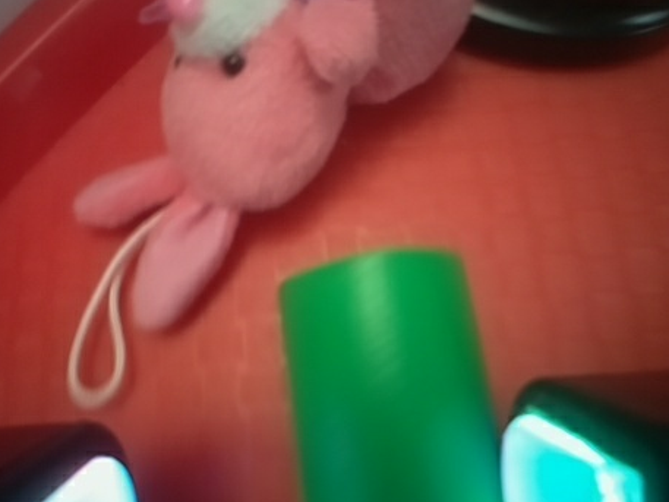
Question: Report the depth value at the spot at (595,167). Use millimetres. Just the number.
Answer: 101

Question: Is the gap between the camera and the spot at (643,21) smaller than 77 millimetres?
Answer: Nope

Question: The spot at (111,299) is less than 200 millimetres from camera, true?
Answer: Yep

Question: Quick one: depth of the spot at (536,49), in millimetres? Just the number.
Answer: 109

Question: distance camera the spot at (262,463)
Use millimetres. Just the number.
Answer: 86

